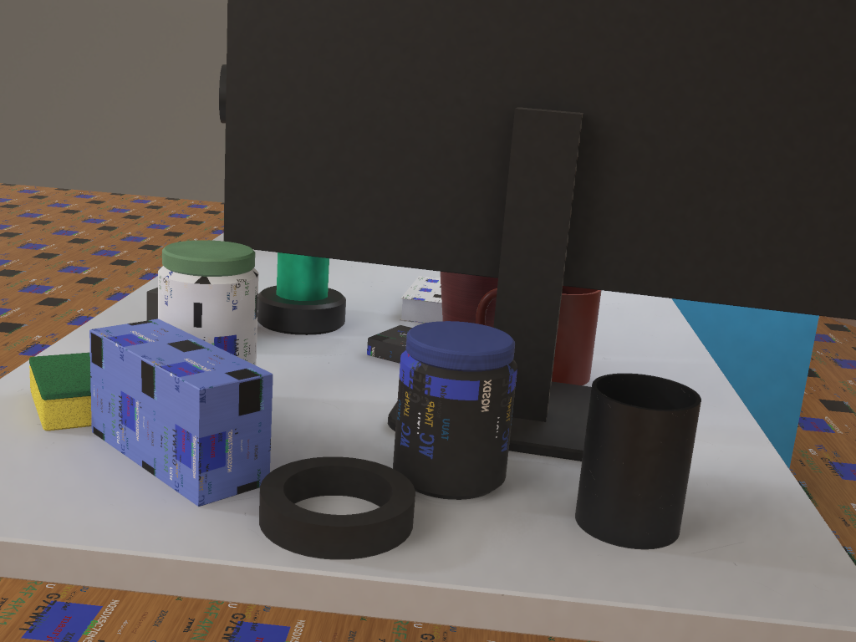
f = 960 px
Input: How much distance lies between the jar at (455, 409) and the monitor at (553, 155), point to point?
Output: 0.241 meters
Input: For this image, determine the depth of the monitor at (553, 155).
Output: 0.797 meters
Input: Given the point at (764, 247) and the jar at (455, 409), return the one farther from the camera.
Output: The point at (764, 247)
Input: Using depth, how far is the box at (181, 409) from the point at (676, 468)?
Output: 0.345 meters
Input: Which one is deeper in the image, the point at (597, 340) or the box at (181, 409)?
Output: The point at (597, 340)
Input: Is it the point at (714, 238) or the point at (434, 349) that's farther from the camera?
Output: The point at (714, 238)
